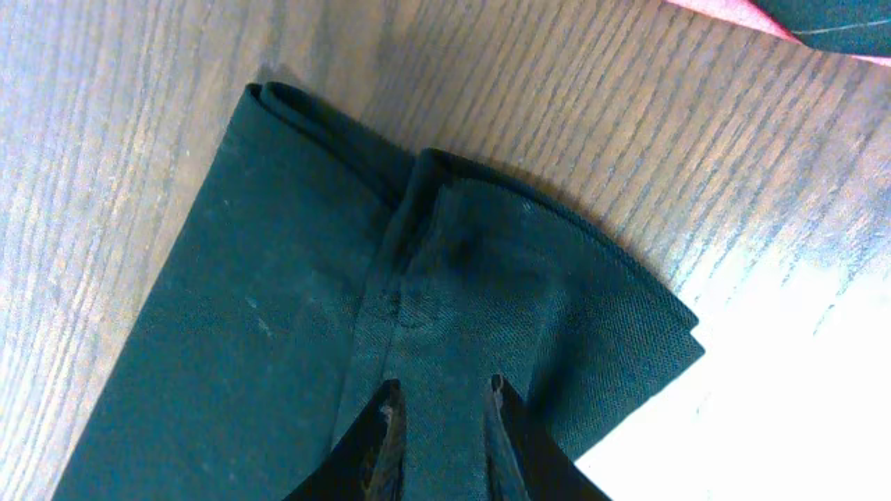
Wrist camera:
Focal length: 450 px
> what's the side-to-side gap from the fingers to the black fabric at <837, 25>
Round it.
Right by 9 centimeters
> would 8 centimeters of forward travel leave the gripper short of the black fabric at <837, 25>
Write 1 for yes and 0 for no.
0
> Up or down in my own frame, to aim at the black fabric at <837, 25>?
Up
